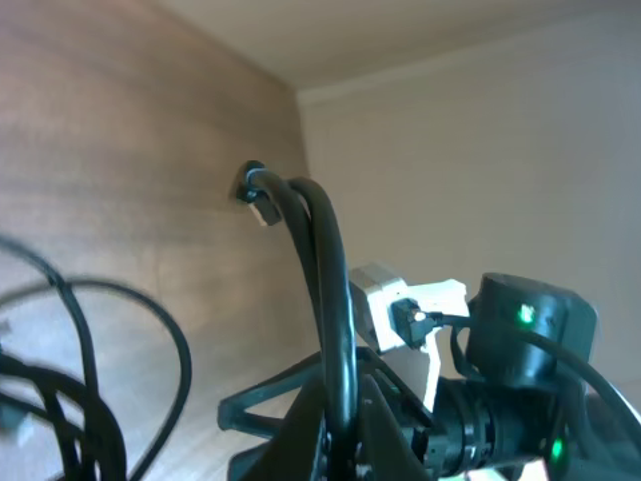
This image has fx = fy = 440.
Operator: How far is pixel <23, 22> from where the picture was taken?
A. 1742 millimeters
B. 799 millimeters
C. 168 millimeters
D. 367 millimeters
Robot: D.
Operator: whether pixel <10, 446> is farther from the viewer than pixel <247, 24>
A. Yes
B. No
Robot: B.
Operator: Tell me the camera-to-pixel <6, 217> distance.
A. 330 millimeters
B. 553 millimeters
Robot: A.
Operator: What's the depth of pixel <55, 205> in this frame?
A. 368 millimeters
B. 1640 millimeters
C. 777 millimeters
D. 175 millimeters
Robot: A.
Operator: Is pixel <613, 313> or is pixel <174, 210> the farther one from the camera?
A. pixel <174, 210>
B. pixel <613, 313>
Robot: B.
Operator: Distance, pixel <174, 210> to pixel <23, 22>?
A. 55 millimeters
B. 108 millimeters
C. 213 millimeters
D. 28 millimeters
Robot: C.
